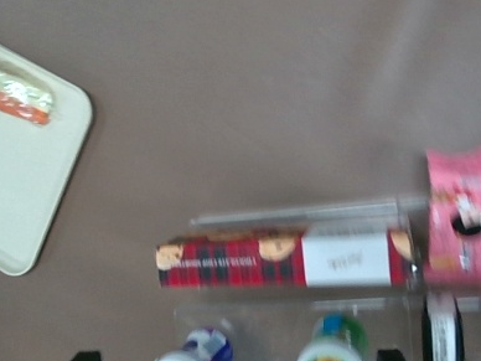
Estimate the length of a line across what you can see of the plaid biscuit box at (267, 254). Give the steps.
Physical size ≈ 23.5 cm
Edge pixels: (156, 256), (412, 252)
Size in the image = sqrt((412 - 156)^2 + (256 - 252)^2) = 256 px
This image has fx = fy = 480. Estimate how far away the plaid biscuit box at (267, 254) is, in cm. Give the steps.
Depth = focal length * physical size / size in the image = 480 * 23.5 / 256 = 44.1 cm
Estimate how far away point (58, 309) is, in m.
0.62
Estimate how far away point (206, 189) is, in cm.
55.9
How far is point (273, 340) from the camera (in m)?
0.52
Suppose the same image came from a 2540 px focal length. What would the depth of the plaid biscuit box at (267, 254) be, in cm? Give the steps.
Depth = focal length * physical size / size in the image = 2540 * 23.5 / 256 = 233.2 cm
